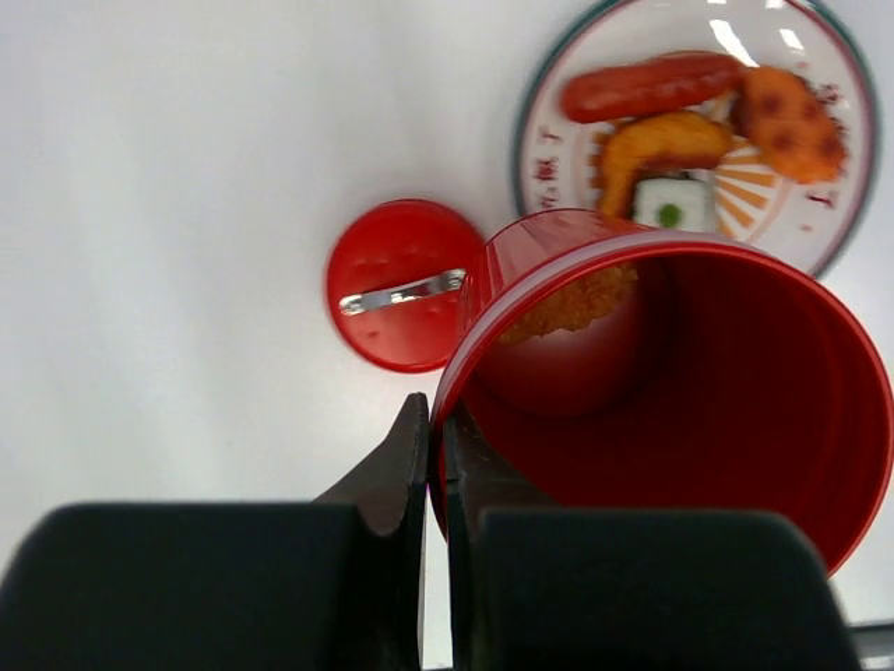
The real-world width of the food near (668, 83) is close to 28 mm.
